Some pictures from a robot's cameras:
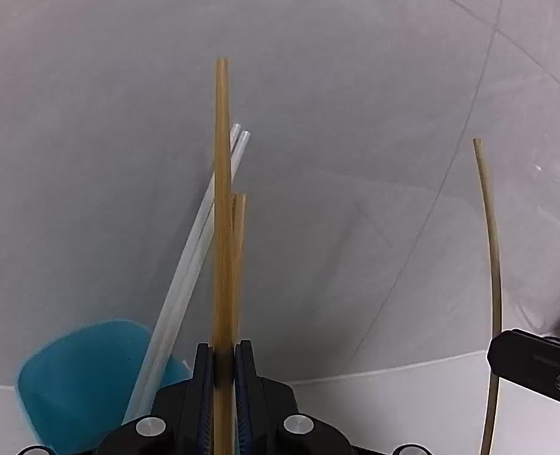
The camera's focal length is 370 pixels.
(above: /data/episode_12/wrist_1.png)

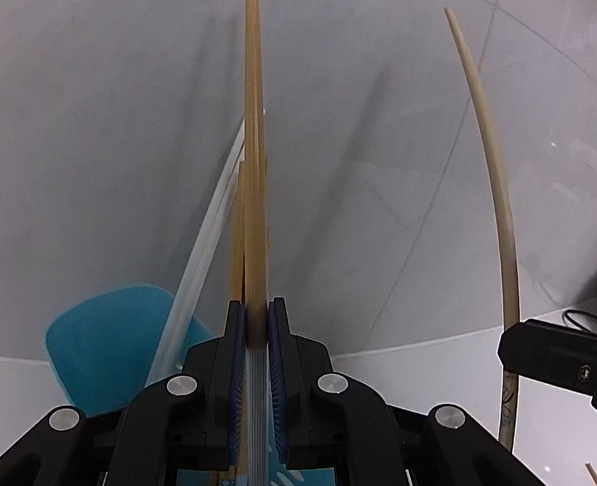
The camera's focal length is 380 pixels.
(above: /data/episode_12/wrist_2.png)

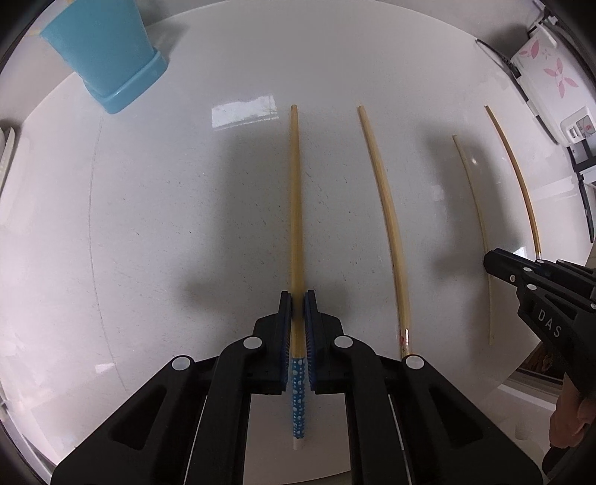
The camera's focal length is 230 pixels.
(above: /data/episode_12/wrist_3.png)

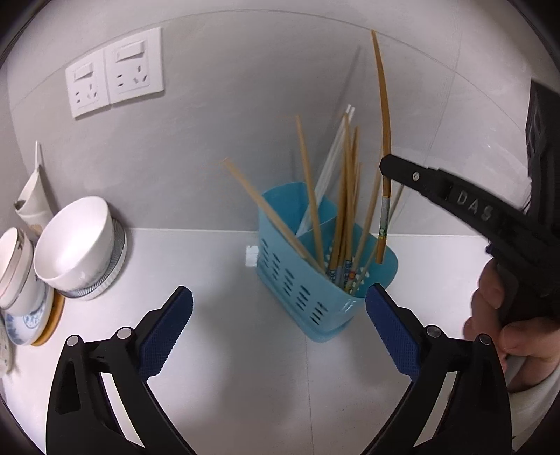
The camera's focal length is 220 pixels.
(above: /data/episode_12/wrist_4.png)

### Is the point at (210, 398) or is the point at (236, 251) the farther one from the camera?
Farther: the point at (236, 251)

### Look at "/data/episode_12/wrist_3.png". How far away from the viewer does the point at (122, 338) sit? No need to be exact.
Roughly 12 cm.

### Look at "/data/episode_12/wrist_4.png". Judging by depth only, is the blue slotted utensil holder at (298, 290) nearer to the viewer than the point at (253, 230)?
yes

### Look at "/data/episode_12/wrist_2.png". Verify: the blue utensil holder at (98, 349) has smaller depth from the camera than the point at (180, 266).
yes

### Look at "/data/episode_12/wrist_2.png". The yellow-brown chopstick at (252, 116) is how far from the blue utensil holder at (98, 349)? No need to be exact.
~15 cm

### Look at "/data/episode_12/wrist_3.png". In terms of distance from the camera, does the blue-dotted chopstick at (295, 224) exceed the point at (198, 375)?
yes

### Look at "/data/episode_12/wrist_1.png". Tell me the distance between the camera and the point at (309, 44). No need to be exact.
I'd estimate 17 cm.

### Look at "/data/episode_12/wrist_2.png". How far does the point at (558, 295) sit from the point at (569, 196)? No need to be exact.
They're about 22 cm apart.

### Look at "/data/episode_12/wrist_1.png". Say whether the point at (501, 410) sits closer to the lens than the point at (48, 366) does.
no

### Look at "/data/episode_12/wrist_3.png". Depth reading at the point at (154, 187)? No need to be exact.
The depth is 14 cm.

